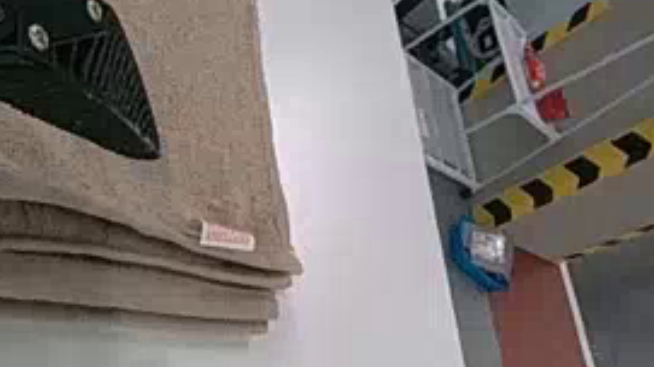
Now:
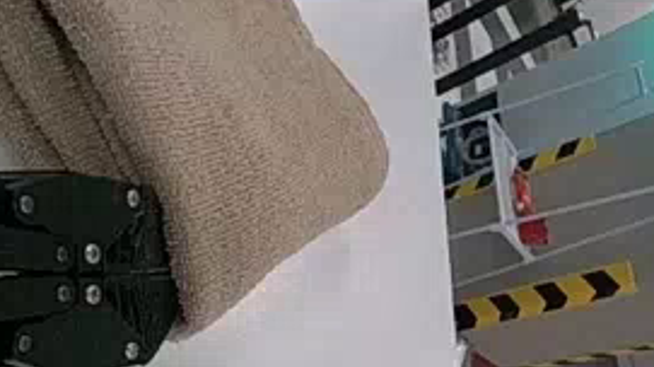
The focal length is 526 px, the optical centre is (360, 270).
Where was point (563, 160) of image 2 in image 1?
[576, 28]
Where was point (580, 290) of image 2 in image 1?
[612, 159]
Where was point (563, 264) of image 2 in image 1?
[591, 135]
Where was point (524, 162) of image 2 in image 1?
[536, 42]
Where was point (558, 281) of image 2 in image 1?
[588, 153]
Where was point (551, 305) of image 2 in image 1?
[585, 181]
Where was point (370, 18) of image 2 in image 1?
out of view
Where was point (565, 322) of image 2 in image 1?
[603, 196]
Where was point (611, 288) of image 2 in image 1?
[644, 149]
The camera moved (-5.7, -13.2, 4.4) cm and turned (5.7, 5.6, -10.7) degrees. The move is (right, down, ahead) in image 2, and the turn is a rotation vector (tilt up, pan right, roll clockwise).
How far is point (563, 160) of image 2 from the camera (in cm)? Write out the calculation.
In image 1: (576, 28)
Lens distortion: small
With the camera's turn undone = (576, 28) rotated by (-5.7, -5.6, 10.7) degrees = (545, 132)
Disparity in y = 132 - 160 = -28 px
Pixels from centre = 132 - 270 = -138 px
Depth = (focal length · move down - pixels from centre · move ahead) / disparity = (526 · (-13.2) - (-138) · 4.4) / (-28) = (-6943.2 - (-607.2)) / (-28) = -6336 / (-28) = 226.3 cm
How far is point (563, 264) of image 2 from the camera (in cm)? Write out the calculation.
In image 1: (591, 135)
Lens distortion: small
With the camera's turn undone = (591, 135) rotated by (-5.7, -5.6, 10.7) degrees = (544, 231)
Disparity in y = 231 - 264 = -33 px
Pixels from centre = 231 - 270 = -39 px
Depth = (focal length · move down - pixels from centre · move ahead) / disparity = (526 · (-13.2) - (-39) · 4.4) / (-33) = (-6943.2 - (-171.6)) / (-33) = -6771.6 / (-33) = 205.2 cm
